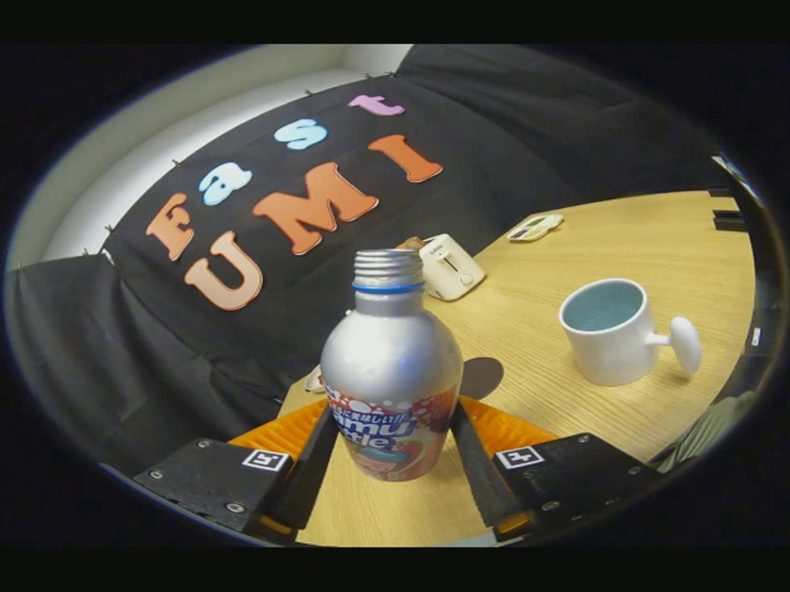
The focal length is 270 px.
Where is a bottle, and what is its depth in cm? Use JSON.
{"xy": [391, 358], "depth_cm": 9.6}
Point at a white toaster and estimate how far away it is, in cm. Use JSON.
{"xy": [453, 272], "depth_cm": 52.9}
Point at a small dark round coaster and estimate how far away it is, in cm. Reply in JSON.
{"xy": [482, 368], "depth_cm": 29.7}
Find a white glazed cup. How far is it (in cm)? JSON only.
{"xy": [603, 315], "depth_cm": 17.8}
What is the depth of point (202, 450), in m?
0.07
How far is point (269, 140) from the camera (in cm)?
63.3
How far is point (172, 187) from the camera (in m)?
0.62
